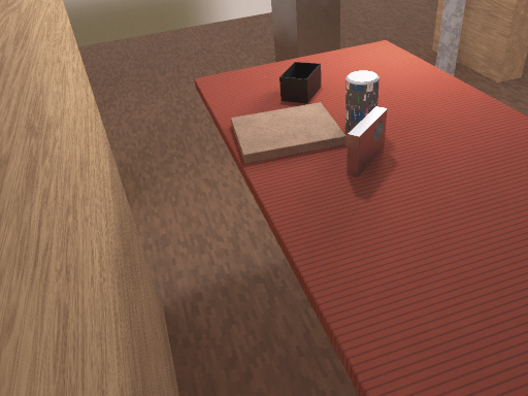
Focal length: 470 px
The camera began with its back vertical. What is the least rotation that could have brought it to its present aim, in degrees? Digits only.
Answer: 36
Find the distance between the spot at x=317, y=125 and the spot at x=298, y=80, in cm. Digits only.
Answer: 17.0
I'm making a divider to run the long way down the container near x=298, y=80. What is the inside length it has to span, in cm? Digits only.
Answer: 10.0
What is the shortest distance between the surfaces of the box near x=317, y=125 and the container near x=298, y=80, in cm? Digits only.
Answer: 4.6
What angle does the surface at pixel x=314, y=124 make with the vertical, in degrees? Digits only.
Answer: 90
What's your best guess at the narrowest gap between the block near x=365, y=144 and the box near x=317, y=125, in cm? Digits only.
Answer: 5.1
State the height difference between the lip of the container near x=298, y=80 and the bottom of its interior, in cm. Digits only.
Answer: 6.0
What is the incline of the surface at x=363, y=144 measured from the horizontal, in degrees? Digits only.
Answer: 90
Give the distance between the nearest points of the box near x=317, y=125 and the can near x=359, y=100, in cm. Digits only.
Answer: 1.7
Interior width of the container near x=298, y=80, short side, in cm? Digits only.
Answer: 6.7
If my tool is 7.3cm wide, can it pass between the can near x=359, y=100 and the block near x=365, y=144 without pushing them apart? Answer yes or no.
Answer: No.
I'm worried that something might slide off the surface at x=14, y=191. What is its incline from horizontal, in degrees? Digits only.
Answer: 90
